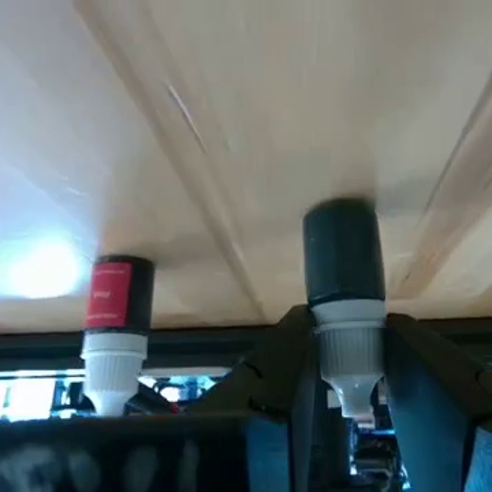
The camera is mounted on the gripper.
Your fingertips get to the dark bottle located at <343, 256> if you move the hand 0.003 m left, 0.019 m up and 0.000 m back.
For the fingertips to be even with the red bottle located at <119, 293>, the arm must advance 0.023 m.
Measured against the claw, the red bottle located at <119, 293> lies left.
